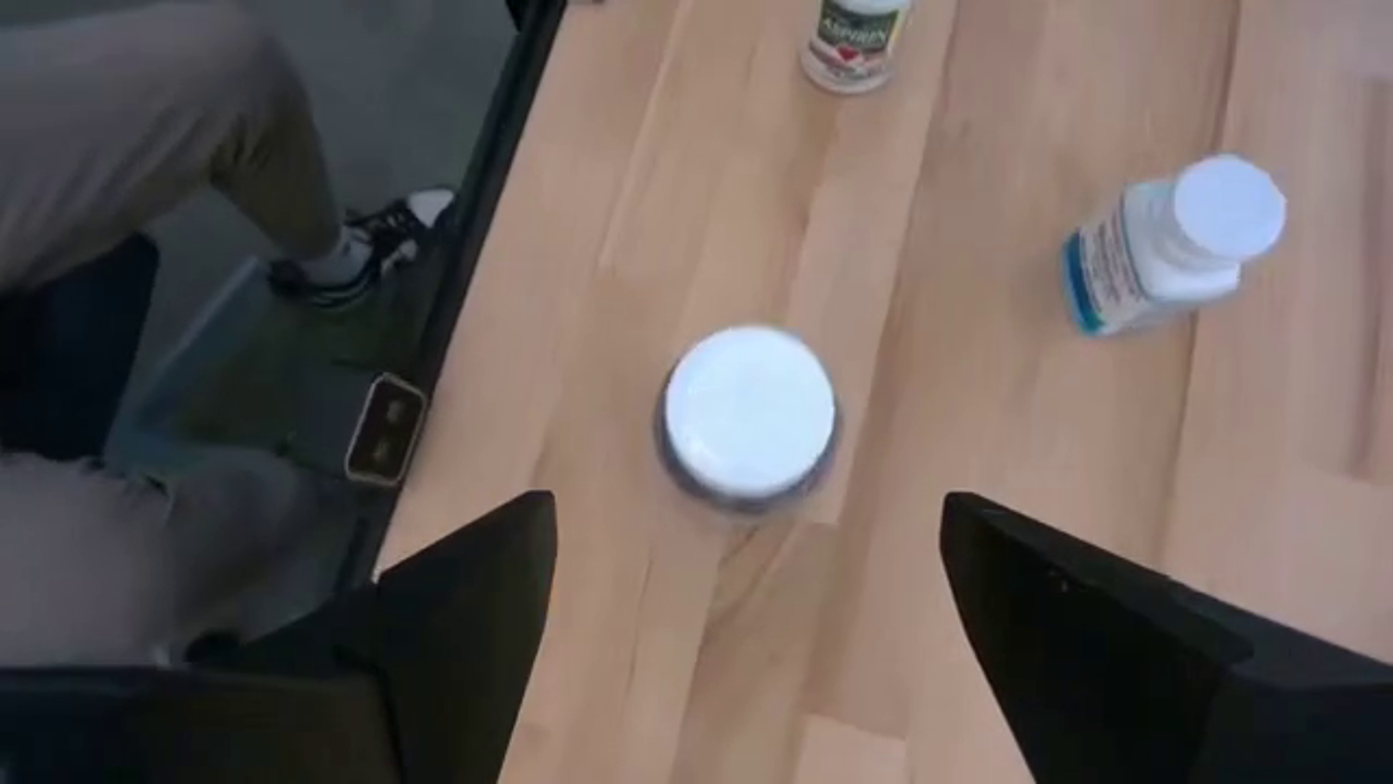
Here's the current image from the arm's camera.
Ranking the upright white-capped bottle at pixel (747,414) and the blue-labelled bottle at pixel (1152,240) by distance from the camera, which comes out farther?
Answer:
The blue-labelled bottle, by depth.
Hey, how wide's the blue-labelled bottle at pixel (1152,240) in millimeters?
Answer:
Just about 51 millimeters.
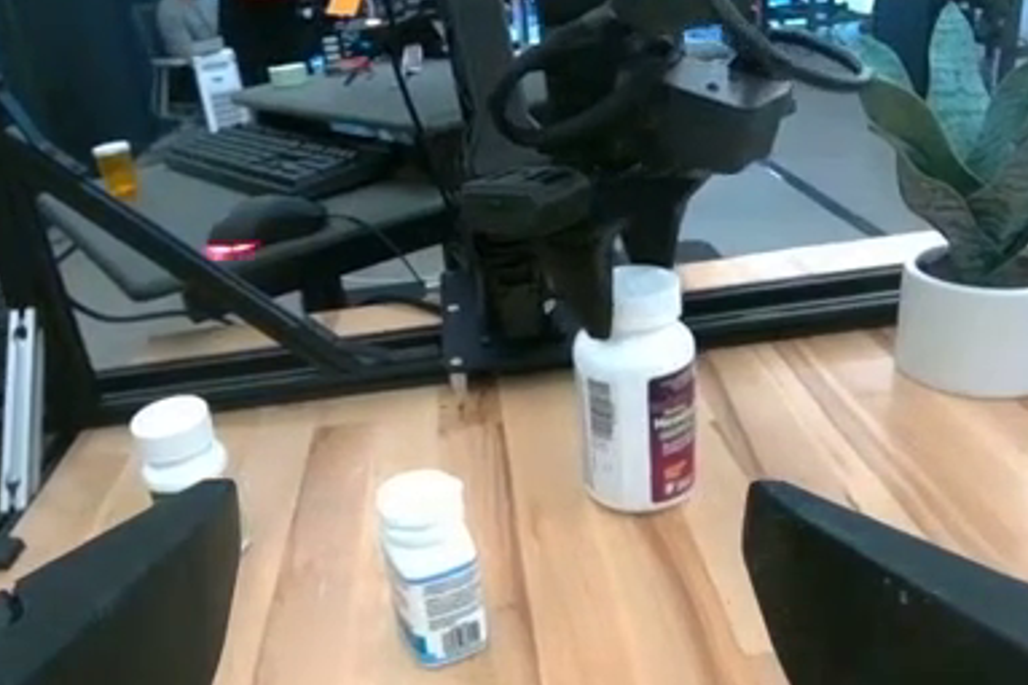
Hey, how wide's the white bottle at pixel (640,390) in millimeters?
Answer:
Just about 61 millimeters.
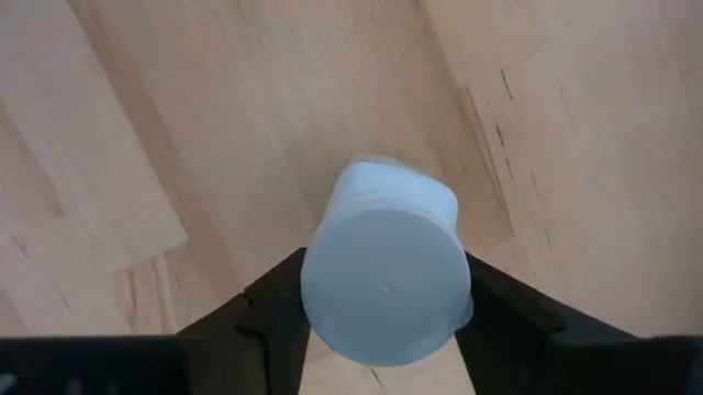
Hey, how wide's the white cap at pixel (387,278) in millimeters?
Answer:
Just about 38 millimeters.
